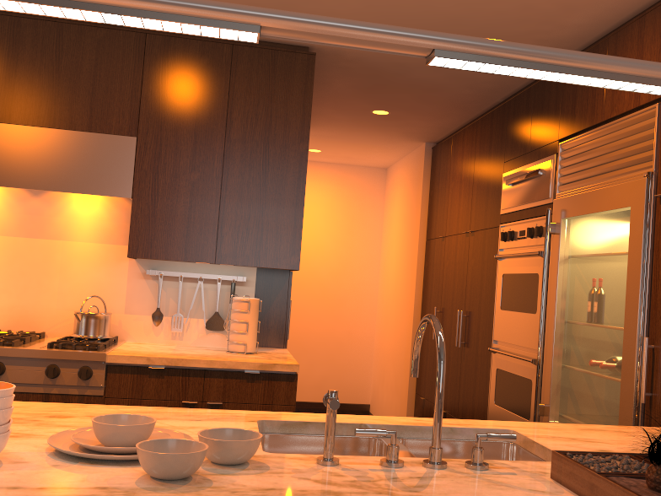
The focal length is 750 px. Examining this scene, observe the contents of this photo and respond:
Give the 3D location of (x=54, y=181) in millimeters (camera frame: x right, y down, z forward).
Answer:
(-1390, -333, 3852)

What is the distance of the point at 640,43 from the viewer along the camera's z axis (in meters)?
3.12

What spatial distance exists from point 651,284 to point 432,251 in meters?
3.27

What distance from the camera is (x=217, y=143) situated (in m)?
3.97

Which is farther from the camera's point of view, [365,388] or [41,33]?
[365,388]

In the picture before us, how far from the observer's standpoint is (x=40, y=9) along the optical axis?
160 cm

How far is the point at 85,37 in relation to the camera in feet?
12.8

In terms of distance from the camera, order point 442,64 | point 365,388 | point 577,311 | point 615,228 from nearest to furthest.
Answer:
1. point 442,64
2. point 615,228
3. point 577,311
4. point 365,388

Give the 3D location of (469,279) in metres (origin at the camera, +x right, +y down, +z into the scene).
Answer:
(0.96, 0.22, 5.13)

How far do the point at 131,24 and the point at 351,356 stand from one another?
650 centimetres

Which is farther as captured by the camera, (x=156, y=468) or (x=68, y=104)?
(x=68, y=104)

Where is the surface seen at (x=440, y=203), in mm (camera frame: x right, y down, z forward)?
(891, -358, 6018)

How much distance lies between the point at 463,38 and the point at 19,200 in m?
3.18

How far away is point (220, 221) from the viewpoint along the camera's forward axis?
3.96 meters

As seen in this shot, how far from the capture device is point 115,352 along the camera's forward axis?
3619mm

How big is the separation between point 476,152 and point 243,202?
1.97 meters

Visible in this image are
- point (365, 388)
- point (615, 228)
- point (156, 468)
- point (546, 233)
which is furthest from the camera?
point (365, 388)

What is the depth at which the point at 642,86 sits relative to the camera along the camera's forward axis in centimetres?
174

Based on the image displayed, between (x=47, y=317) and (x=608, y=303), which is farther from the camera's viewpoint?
(x=47, y=317)

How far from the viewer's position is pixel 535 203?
4069mm

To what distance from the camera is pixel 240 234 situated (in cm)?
397

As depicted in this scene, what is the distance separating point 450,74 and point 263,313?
1.78 m

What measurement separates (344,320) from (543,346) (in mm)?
4194
